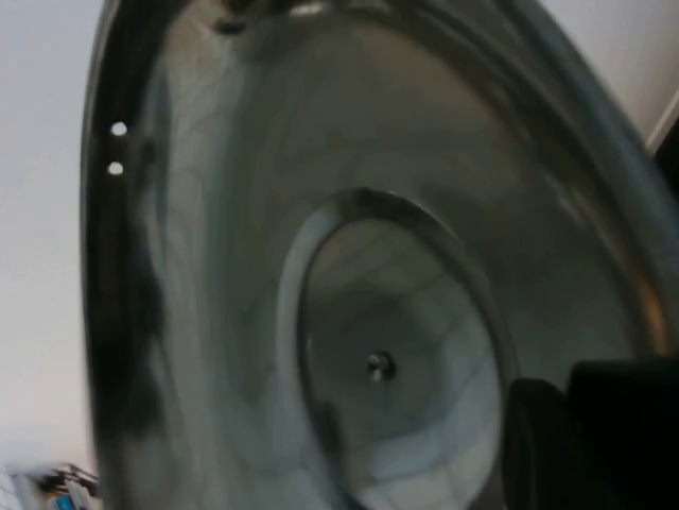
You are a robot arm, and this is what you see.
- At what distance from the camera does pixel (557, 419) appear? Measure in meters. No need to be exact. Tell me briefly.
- Estimated at 0.09 metres.
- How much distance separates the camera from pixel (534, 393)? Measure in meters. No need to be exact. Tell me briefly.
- Around 0.10 metres.
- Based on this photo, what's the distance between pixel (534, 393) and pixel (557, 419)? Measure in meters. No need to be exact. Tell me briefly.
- Close to 0.01 metres.
